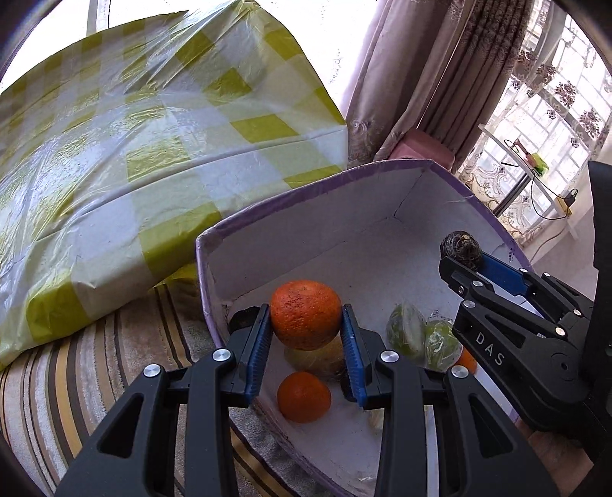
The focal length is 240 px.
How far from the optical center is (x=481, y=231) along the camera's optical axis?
0.249 metres

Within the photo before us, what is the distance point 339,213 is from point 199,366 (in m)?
0.195

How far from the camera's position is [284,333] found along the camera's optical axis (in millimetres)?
105

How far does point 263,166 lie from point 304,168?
0.034 m

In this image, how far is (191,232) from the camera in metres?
0.132

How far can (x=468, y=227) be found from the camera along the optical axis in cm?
26.3

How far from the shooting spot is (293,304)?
106mm

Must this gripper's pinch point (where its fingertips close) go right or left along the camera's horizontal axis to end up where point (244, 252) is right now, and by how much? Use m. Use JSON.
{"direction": "left", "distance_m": 0.045}

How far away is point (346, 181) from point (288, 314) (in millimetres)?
136

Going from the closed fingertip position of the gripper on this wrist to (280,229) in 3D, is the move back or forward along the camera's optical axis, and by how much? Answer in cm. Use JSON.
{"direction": "forward", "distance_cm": 5.0}

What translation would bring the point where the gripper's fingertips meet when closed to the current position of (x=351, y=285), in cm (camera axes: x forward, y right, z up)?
(13.2, 5.0, -0.1)

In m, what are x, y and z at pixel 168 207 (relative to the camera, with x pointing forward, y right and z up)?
(0.137, -0.093, 0.031)

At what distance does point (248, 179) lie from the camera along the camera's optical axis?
0.167 metres

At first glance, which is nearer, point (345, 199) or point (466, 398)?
point (466, 398)

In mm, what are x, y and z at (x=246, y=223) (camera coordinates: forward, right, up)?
(144, -38, 19)

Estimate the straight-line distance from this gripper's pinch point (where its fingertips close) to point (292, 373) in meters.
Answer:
0.079

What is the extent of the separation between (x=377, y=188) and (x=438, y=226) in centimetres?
12.7

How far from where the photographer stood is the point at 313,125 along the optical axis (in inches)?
9.10

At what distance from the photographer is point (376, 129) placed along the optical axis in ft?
3.031

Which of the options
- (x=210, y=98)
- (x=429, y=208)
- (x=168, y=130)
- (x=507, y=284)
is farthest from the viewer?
(x=429, y=208)

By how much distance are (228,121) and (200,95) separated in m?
0.096

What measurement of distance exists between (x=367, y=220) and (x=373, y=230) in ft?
0.104

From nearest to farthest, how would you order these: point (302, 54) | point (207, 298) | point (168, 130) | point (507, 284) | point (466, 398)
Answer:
point (466, 398) < point (207, 298) < point (507, 284) < point (168, 130) < point (302, 54)

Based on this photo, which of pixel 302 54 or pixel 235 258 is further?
pixel 302 54

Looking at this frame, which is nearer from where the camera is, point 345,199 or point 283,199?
point 283,199

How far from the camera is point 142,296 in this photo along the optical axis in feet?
0.444

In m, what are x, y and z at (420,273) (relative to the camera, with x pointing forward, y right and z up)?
(0.295, 0.154, -0.027)
